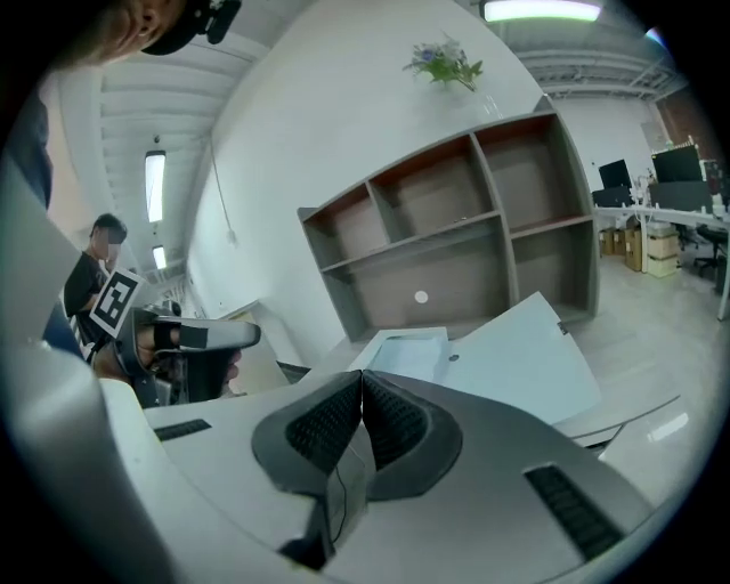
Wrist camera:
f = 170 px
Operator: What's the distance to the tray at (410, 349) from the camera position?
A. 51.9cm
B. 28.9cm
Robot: A. 51.9cm
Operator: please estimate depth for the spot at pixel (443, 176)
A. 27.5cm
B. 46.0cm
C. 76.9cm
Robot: B. 46.0cm
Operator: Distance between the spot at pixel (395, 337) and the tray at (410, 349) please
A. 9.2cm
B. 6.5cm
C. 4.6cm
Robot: B. 6.5cm
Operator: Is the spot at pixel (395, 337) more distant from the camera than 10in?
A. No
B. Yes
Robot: B. Yes
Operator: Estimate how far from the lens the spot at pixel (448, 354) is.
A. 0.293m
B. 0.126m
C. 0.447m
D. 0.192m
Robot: C. 0.447m
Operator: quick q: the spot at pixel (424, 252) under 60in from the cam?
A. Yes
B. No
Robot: A. Yes
